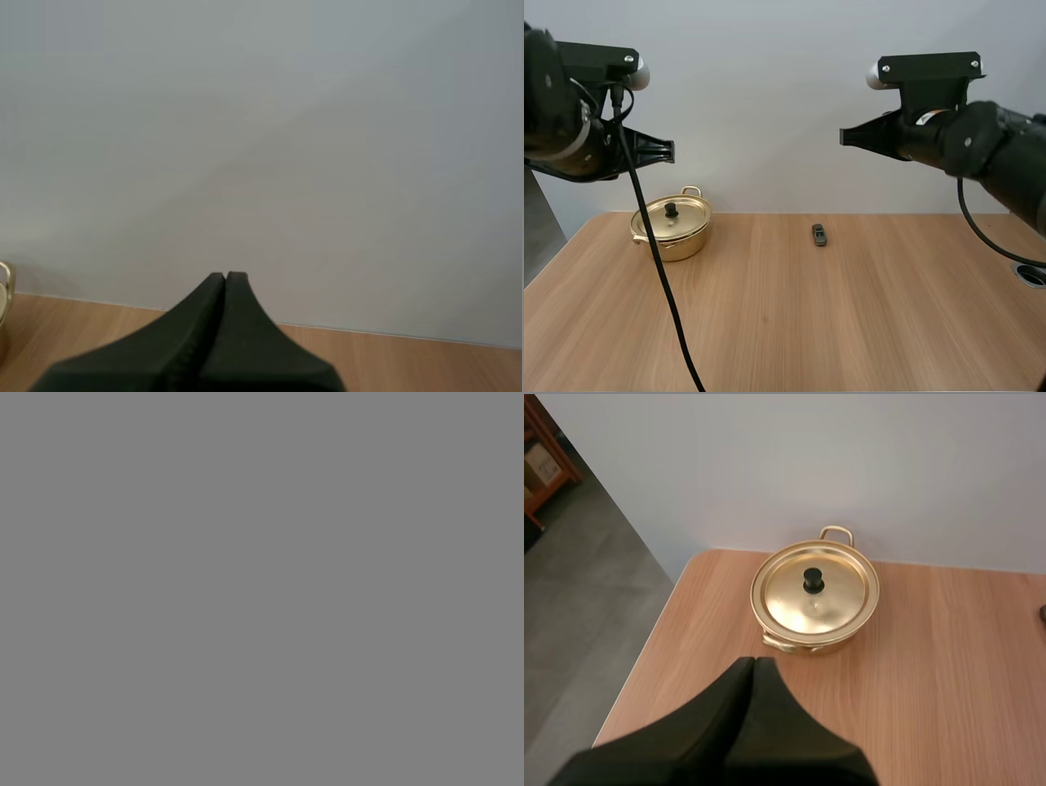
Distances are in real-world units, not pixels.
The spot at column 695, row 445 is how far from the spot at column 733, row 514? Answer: 12.6 centimeters
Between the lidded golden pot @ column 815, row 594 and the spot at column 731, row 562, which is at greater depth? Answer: The spot at column 731, row 562
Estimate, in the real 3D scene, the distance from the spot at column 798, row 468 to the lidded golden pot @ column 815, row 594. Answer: 17.1 centimeters
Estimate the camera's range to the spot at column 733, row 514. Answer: 52.5 centimeters
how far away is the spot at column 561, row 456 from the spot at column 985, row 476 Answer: 253.1 centimeters
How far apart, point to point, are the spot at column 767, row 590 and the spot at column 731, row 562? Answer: 16.1 centimeters
